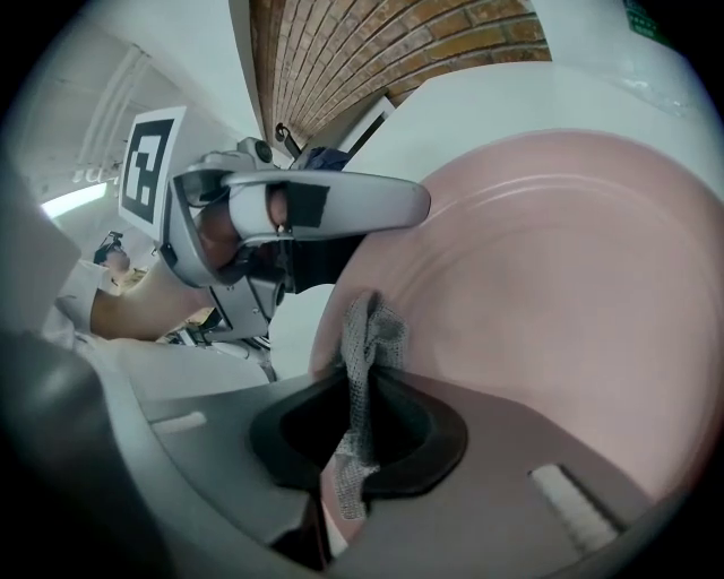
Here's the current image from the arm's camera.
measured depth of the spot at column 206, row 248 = 6.7 centimeters
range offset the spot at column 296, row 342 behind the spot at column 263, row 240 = 12.6 centimeters
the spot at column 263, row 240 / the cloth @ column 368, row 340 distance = 8.3 centimeters
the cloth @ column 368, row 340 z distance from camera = 10.5 centimeters
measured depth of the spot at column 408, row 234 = 10.2 centimeters
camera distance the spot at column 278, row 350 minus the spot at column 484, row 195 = 15.3 centimeters
